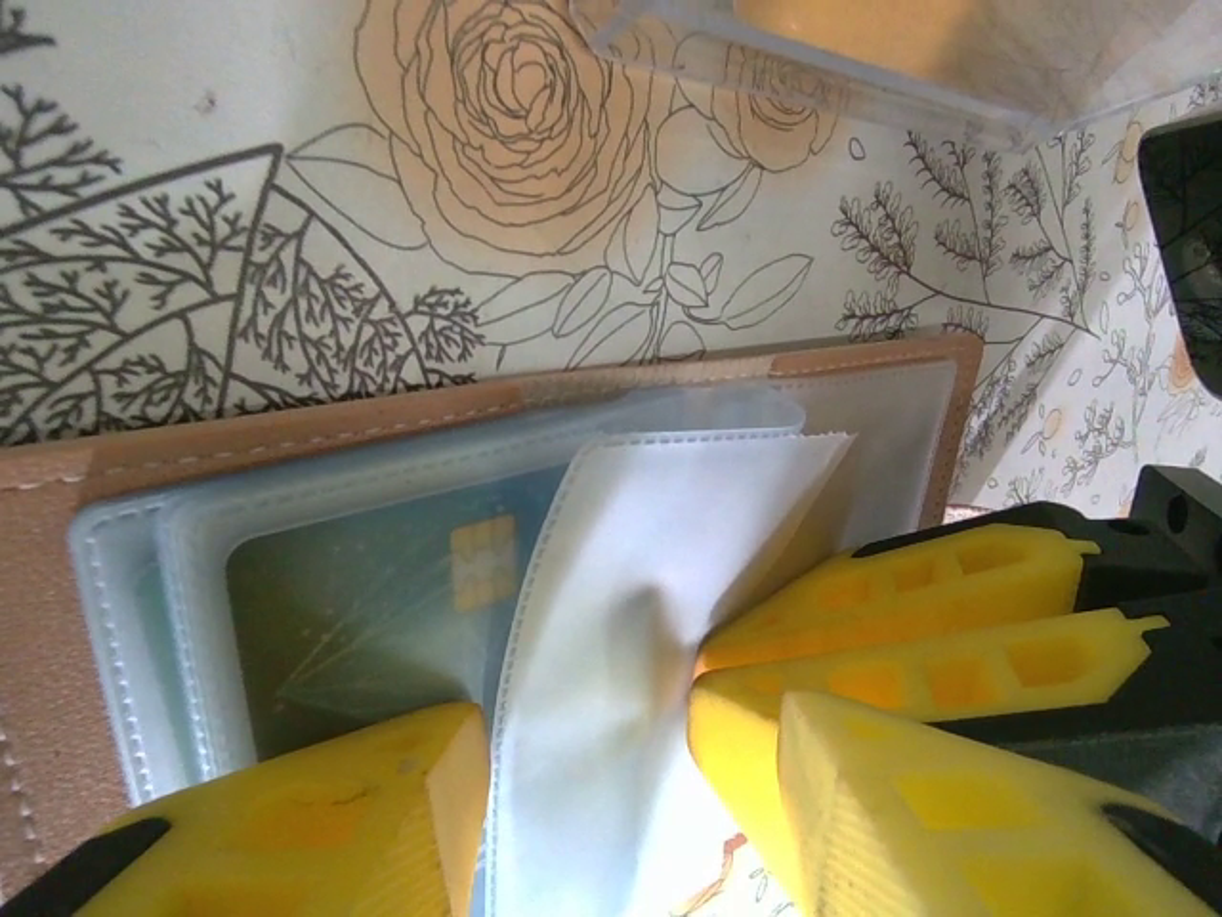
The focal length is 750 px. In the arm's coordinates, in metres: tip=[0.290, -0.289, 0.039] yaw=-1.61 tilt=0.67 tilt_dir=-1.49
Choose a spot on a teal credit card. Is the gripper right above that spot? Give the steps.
Teal credit card: at (365, 612)
Spot straight below the gripper: (566, 674)
Error right in the image: about -0.025 m
Error up in the image: about 0.019 m
Image right, in the arm's axes = (cos(yaw), sin(yaw)) = (cos(-1.61), sin(-1.61)) = (-0.039, -0.999)
Image up, in the arm's axes = (-sin(yaw), cos(yaw)) = (0.999, -0.039)
Move = error right * image right + error up * image up = -0.025 * (-0.039, -0.999) + 0.019 * (0.999, -0.039) = (0.020, 0.024) m
Target = tip + move = (0.290, -0.289) + (0.020, 0.024) = (0.310, -0.265) m
Distance to move = sqrt(0.020^2 + 0.024^2) = 0.031 m
Lined up (within 0.02 m)? 0.031 >= 0.02, so no
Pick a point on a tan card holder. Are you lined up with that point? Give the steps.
Tan card holder: at (480, 409)
Spot straight below the gripper: (566, 674)
Error right in the image: about -0.007 m
Error up in the image: about 0.039 m
Image right, in the arm's axes = (cos(yaw), sin(yaw)) = (cos(-1.61), sin(-1.61)) = (-0.039, -0.999)
Image up, in the arm's axes = (-sin(yaw), cos(yaw)) = (0.999, -0.039)
Move = error right * image right + error up * image up = -0.007 * (-0.039, -0.999) + 0.039 * (0.999, -0.039) = (0.039, 0.005) m
Target = tip + move = (0.290, -0.289) + (0.039, 0.005) = (0.329, -0.284) m
Distance to move = sqrt(0.039^2 + 0.005^2) = 0.039 m
Lined up (within 0.02 m)? 0.039 >= 0.02, so no
